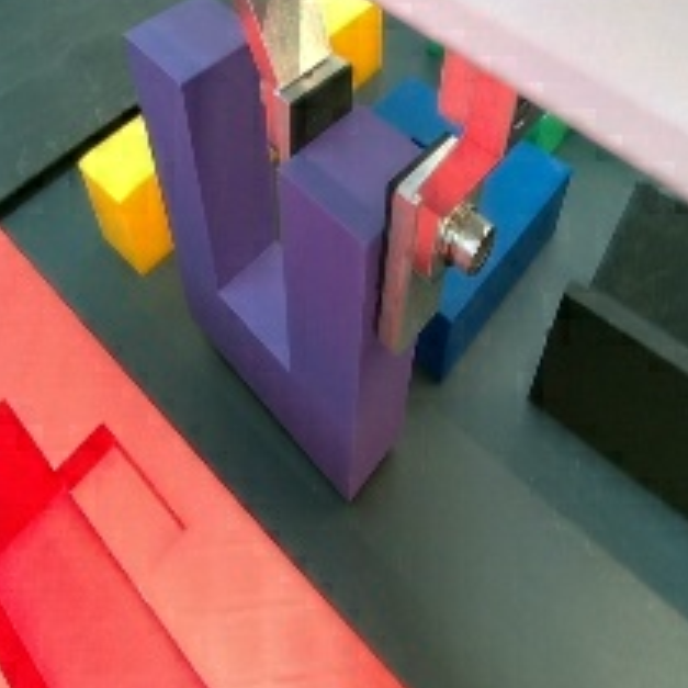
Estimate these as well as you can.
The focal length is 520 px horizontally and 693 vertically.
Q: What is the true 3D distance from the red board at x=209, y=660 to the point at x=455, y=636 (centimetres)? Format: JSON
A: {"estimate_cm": 9.1}
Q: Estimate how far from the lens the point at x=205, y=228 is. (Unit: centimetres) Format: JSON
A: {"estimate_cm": 18.8}
